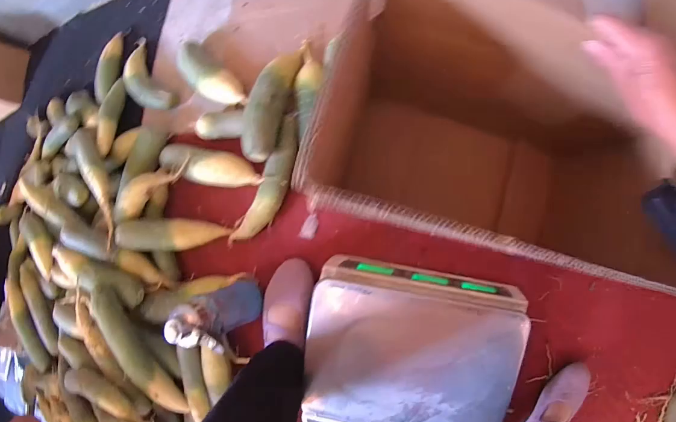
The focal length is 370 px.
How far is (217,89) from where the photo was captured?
64.4cm

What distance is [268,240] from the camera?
2.146 ft

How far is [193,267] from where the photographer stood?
2.223 ft

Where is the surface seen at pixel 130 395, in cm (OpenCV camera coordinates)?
(-38.4, 31.0, 52.6)

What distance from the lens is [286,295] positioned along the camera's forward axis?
61.2 cm

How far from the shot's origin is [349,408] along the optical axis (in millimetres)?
523

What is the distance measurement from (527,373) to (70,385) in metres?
0.92

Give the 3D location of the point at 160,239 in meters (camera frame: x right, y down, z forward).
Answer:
(-0.324, 0.044, 0.615)

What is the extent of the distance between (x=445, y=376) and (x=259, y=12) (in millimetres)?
763

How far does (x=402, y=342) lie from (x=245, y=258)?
319mm

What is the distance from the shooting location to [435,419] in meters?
0.49

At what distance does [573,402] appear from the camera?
0.50 metres

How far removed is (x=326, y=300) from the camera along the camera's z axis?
1.753 ft

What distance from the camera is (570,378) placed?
20.67 inches

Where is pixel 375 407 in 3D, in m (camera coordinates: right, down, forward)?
(0.052, 0.304, 0.515)
